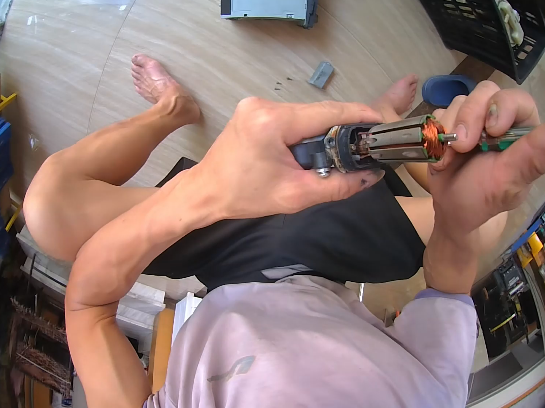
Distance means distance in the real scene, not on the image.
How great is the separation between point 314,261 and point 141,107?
0.562m

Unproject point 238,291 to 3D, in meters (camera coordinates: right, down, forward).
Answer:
(-0.051, 0.133, 0.317)

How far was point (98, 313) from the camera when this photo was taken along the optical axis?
167mm

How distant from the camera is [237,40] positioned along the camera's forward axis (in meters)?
0.403

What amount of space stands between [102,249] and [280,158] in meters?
0.183

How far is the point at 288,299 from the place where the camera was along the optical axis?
32.9 cm

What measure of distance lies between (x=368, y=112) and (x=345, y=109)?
0.064ft

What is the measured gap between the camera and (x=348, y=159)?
0.132 metres

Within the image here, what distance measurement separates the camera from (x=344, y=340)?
207 millimetres

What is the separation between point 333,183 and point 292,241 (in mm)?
245

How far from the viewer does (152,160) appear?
36.9cm

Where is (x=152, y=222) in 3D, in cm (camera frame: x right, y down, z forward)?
(-9.7, 1.5, 16.2)

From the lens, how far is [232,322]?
21.9 centimetres

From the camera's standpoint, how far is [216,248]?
1.171ft

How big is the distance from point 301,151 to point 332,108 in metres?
0.036

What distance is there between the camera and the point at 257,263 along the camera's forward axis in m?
0.369

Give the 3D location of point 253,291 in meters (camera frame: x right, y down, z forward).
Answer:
(-0.028, 0.134, 0.324)
